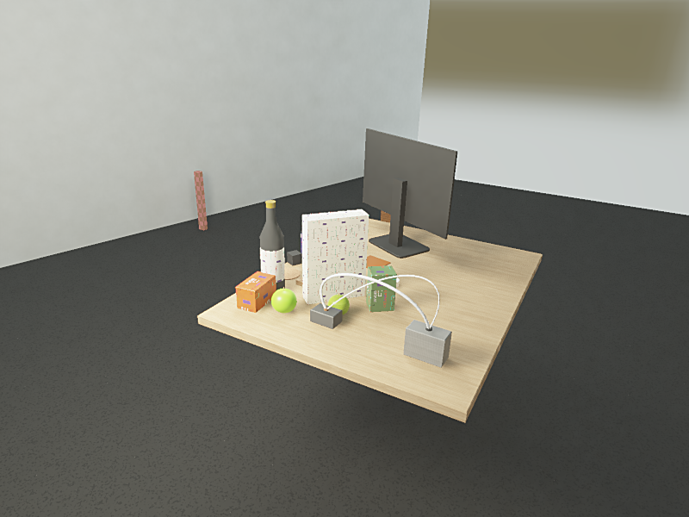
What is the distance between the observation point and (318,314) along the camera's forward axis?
4.649 ft

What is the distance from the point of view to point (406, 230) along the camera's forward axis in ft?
7.14

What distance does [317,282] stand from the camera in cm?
151.7

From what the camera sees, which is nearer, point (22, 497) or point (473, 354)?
point (473, 354)

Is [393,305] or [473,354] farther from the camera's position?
[393,305]

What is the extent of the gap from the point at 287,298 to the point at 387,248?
2.056 ft

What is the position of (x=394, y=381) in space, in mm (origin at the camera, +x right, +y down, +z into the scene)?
(124, 301, 1201)

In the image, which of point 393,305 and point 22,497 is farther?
point 22,497

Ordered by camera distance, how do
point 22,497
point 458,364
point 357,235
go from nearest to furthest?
point 458,364
point 357,235
point 22,497

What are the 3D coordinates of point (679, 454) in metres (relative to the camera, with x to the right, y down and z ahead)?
(1.354, 0.793, 1.981)

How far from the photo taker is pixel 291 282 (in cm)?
167.7

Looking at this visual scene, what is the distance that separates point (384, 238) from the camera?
2054mm

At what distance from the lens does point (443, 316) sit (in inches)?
58.83

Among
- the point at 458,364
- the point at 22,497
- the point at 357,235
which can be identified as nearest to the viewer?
the point at 458,364

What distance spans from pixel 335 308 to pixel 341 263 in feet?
0.51

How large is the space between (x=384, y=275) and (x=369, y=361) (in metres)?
0.29

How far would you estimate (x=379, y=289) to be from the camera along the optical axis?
1476 millimetres

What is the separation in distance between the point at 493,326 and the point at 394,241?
63.2 cm

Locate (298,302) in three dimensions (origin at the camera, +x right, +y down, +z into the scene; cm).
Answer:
(-14.6, 14.0, 154.6)

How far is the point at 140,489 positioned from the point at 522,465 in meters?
1.43

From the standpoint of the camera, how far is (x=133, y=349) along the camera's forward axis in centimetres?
253.5

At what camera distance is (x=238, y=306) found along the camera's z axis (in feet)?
4.91

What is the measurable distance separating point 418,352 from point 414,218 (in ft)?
2.40
